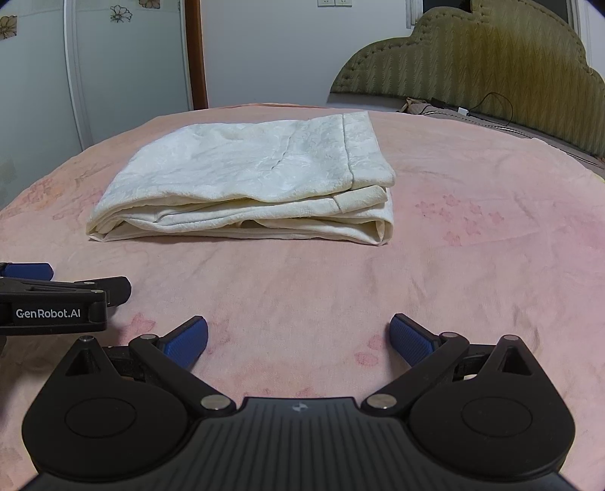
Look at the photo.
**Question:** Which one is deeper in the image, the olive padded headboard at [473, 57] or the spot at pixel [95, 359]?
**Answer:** the olive padded headboard at [473, 57]

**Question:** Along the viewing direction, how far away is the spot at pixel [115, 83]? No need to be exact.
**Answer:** about 0.81 meters

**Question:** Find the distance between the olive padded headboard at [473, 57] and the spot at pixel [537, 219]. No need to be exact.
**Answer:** about 1.27 meters

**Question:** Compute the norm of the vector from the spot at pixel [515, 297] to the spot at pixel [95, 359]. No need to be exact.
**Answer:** about 0.24 meters

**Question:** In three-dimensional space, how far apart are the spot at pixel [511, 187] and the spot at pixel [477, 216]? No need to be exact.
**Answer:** about 0.16 meters

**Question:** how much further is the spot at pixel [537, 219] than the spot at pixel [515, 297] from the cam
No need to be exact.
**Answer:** about 0.09 meters

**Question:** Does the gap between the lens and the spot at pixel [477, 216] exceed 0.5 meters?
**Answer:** no

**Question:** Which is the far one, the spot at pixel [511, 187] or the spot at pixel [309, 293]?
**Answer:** the spot at pixel [511, 187]

